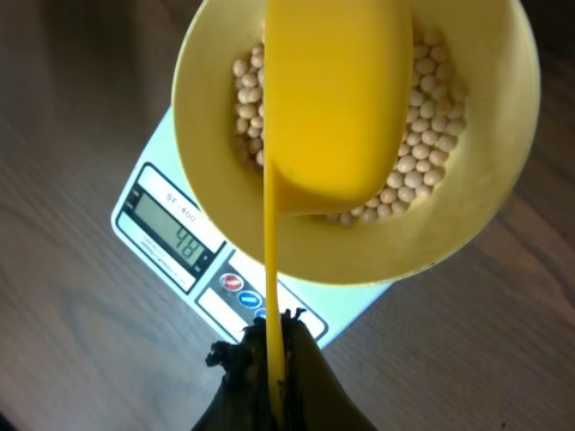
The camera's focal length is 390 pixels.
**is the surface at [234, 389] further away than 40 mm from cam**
yes

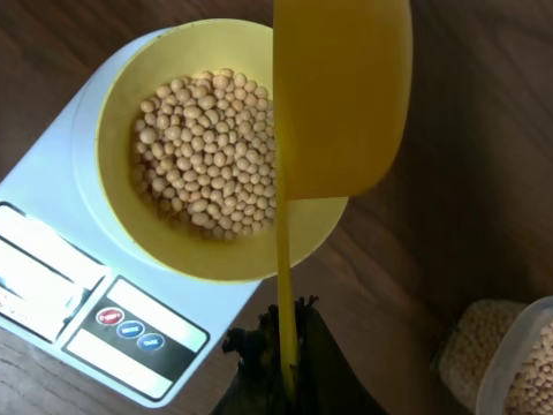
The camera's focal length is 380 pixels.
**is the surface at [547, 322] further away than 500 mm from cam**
no

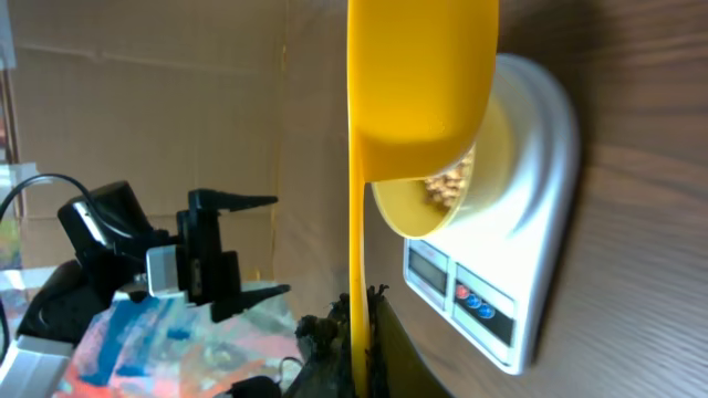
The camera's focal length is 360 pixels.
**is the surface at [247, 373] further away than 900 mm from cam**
yes

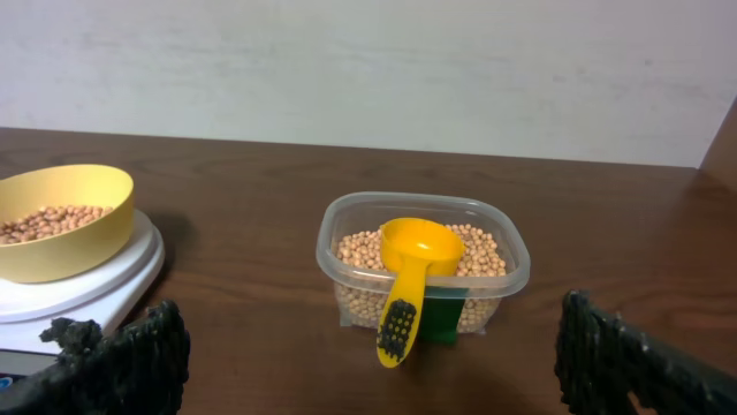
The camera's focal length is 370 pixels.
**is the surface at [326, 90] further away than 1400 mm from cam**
no

